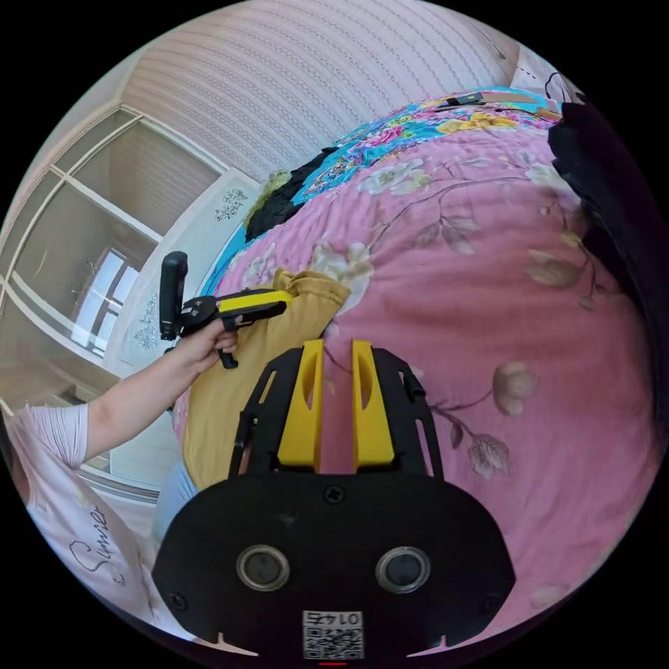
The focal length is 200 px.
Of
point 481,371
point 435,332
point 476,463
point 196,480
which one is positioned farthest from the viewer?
point 196,480

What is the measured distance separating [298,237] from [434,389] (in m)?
0.465

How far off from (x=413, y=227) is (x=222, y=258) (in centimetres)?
159.3

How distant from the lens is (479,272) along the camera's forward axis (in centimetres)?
15.2

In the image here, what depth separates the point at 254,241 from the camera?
0.825m

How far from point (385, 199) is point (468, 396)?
1.111 feet

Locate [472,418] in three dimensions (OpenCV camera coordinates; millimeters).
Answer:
(100, 56, 117)

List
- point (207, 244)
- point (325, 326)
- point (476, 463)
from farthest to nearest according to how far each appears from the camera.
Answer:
point (207, 244), point (325, 326), point (476, 463)

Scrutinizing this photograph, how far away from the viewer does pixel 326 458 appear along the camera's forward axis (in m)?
0.178

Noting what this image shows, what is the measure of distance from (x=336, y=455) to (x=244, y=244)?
4.043ft

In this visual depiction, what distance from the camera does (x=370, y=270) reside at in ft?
0.826

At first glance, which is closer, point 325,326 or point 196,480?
point 325,326

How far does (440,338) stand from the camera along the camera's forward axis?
15.7 cm

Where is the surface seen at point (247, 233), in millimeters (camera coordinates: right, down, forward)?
(-554, -681, 1047)

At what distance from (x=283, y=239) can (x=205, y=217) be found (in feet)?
4.896

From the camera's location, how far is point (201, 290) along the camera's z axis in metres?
1.321

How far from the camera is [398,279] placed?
0.698 ft

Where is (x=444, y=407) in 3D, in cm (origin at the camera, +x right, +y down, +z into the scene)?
(8.4, 5.0, 13.4)

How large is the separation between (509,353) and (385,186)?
37.6cm

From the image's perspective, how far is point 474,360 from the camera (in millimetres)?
132

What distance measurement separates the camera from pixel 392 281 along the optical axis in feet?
0.711

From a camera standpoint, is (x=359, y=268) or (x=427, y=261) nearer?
(x=427, y=261)
